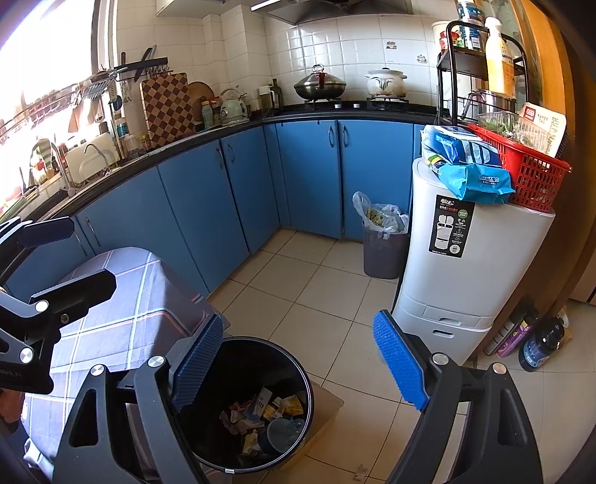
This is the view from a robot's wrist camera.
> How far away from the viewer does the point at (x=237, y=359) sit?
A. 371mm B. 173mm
A.
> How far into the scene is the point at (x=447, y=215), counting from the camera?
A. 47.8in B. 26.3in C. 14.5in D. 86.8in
C.
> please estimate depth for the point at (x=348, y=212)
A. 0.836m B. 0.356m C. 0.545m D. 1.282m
D.
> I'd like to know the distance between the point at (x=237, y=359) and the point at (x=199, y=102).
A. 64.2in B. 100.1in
A.
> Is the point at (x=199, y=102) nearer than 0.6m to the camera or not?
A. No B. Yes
A.
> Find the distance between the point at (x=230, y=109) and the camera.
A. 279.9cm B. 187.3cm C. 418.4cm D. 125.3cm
D.
